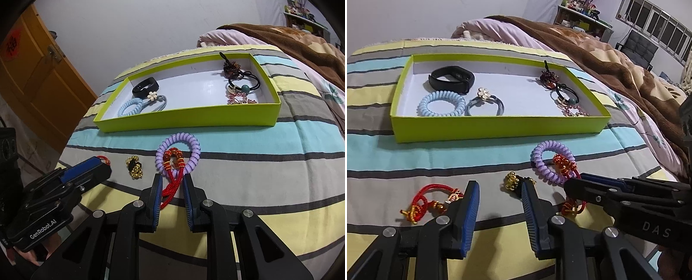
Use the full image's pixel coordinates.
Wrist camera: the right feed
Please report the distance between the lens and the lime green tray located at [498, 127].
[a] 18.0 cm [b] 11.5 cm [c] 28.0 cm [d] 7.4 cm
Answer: a
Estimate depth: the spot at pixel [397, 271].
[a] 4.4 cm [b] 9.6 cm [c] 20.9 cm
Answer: a
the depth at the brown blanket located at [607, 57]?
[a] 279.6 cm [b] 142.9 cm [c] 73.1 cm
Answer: c
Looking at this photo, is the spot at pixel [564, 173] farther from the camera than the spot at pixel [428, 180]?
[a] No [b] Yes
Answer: b
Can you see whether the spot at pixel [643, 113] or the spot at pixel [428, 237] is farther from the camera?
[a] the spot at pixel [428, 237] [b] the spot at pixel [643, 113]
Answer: b
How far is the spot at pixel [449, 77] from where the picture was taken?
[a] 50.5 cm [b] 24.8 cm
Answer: b
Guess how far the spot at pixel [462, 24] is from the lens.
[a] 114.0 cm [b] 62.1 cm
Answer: b
